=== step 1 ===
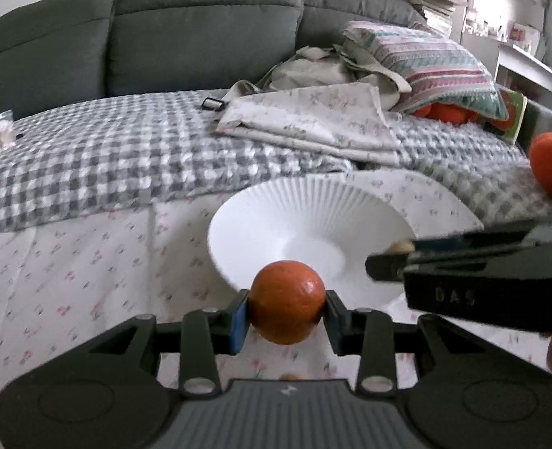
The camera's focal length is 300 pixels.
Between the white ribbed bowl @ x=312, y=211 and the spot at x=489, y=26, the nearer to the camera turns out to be the white ribbed bowl @ x=312, y=211.
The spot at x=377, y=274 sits 17.6 centimeters from the camera.
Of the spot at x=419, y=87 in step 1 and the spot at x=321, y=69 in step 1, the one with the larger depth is the spot at x=321, y=69 in step 1.
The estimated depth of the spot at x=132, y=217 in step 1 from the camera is 36.4 centimeters.
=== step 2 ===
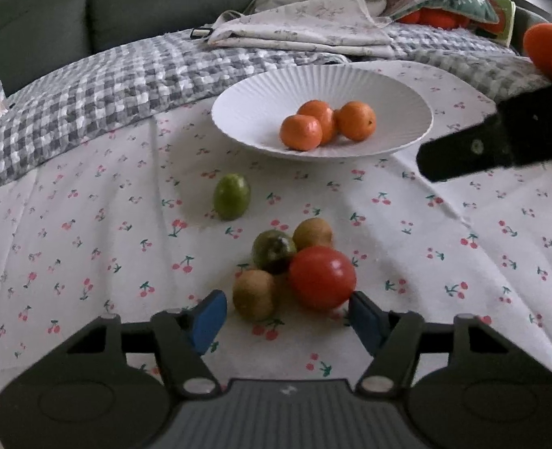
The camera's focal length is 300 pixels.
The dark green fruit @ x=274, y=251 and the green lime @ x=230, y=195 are 6.4 centimeters apart.
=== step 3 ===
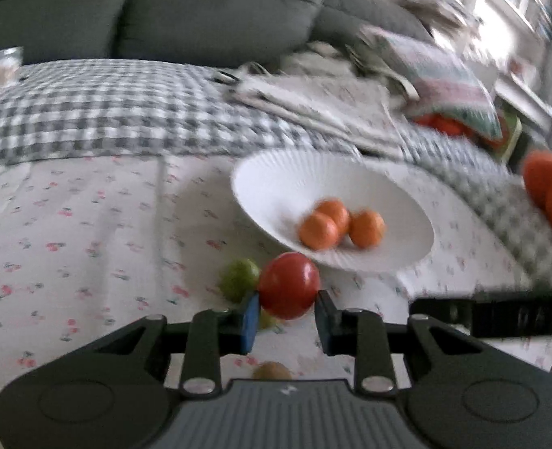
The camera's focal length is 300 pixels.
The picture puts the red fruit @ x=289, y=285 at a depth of 14.6 centimeters.
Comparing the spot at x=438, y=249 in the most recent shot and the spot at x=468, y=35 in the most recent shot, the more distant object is the spot at x=468, y=35 in the most recent shot.
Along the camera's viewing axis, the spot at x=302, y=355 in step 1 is 23.4 centimeters out.
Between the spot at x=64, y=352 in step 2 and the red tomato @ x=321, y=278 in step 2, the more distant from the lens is the red tomato @ x=321, y=278 in step 2.
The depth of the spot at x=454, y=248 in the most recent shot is 33.2 centimeters.
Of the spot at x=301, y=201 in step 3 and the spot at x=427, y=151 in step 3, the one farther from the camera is the spot at x=427, y=151 in step 3.
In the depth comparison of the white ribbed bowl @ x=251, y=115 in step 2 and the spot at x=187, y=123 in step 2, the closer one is the white ribbed bowl @ x=251, y=115 in step 2.
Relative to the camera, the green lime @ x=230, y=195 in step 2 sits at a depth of 21.5 centimeters.
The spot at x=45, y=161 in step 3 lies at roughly 30.5 centimeters from the camera.
